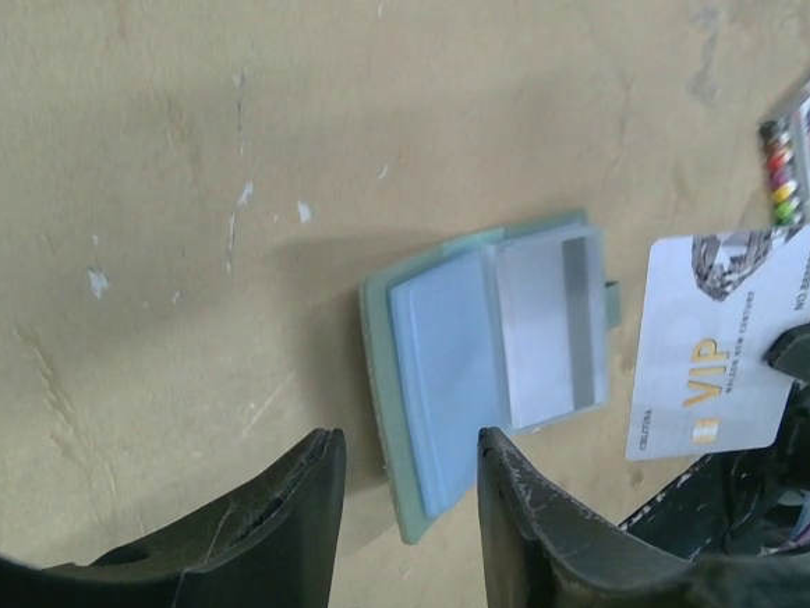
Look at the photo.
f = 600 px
The approach-axis offset between the TCP and the whitish credit card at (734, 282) is 48 mm.
Horizontally, the whitish credit card is offset from the gripper to the right.
